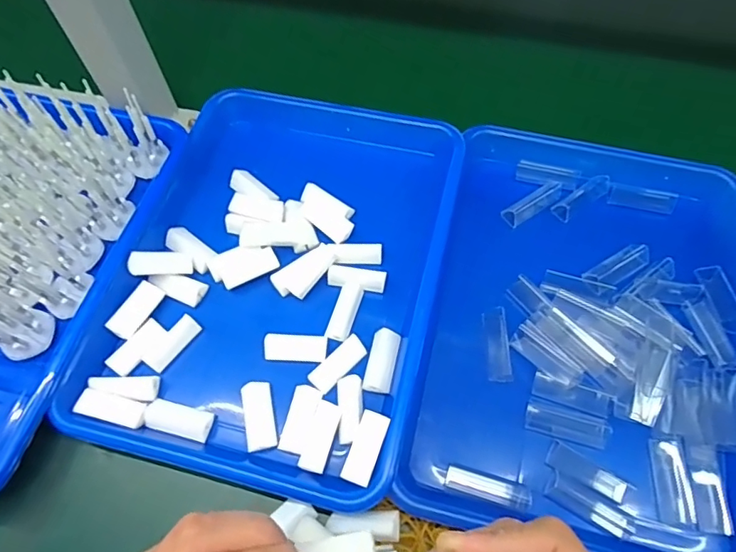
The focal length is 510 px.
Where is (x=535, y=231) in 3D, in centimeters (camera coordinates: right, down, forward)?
(14.5, -3.8, 44.4)

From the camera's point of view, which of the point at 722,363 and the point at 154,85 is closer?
the point at 722,363

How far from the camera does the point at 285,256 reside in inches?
16.71

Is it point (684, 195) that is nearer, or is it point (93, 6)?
point (93, 6)

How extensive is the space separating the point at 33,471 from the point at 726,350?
0.503 m

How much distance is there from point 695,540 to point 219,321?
358 millimetres

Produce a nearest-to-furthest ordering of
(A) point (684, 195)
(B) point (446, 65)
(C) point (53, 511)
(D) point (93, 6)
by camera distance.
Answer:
1. (C) point (53, 511)
2. (D) point (93, 6)
3. (A) point (684, 195)
4. (B) point (446, 65)

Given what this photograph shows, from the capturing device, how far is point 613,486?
1.122 ft

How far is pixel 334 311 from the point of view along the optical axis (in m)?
0.402

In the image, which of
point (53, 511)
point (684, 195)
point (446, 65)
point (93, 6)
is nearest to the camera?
point (53, 511)

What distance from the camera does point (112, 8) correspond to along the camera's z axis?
40.3 cm

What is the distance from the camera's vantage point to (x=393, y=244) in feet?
1.489

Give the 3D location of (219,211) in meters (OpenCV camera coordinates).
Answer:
(-0.127, -0.055, 0.439)

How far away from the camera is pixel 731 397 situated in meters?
0.359

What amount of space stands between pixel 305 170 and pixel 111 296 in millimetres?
205

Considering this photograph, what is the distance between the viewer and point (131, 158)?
1.480ft

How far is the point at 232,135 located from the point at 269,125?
38 millimetres

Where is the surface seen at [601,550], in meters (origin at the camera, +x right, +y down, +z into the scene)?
(0.148, 0.174, 0.325)

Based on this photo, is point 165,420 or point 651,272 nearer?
point 165,420

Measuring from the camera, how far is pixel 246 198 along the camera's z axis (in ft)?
1.462

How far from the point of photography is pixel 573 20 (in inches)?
86.09

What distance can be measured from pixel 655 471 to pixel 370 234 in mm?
280

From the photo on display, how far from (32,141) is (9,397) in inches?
8.68
